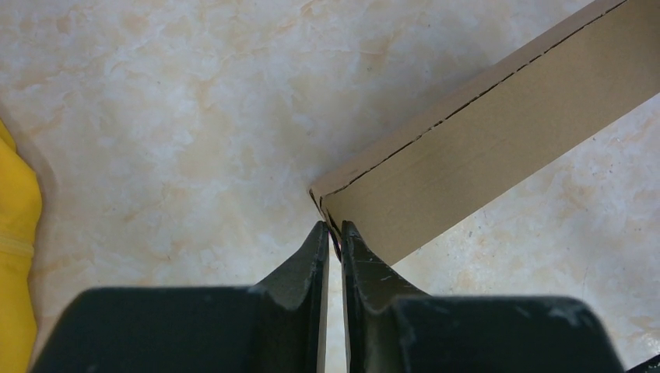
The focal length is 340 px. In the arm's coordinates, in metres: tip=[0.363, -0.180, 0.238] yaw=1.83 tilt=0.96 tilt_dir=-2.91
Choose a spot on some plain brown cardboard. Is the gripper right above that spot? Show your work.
Plain brown cardboard: at (581, 75)
Where the gripper would land: (327, 222)
Gap right in the picture ~ 0.140 m
Gap up in the picture ~ 0.086 m
Picture right, in the arm's axes = (cos(yaw), sin(yaw)) = (cos(1.83), sin(1.83)) = (-0.256, 0.967)
Picture up, in the arm's axes = (-sin(yaw), cos(yaw)) = (-0.967, -0.256)
Move = gap right * picture right + gap up * picture up = 0.140 * (-0.256, 0.967) + 0.086 * (-0.967, -0.256) = (-0.119, 0.113) m
Target = tip + move = (0.363, -0.180) + (-0.119, 0.113) = (0.244, -0.067) m
Distance to move = sqrt((-0.119)**2 + 0.113**2) = 0.164 m
Lined up (within 0.02 m)? 0.164 >= 0.02, so no
